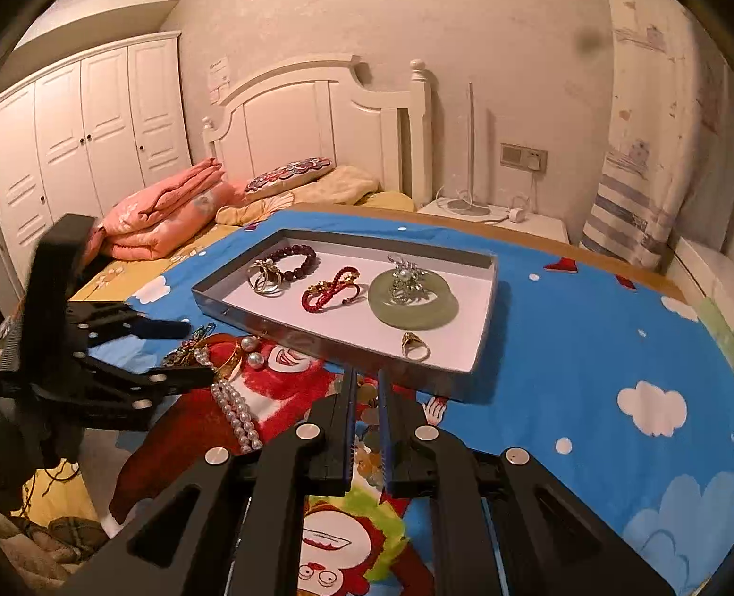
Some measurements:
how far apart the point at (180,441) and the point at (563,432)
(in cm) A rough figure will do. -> 27 centimetres.
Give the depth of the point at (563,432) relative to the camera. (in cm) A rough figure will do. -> 15 centimetres.
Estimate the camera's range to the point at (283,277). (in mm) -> 328 millimetres.
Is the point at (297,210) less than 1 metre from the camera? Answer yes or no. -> Yes.
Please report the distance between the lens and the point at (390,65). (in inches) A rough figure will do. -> 35 inches.
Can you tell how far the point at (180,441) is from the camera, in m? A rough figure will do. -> 0.16 metres.
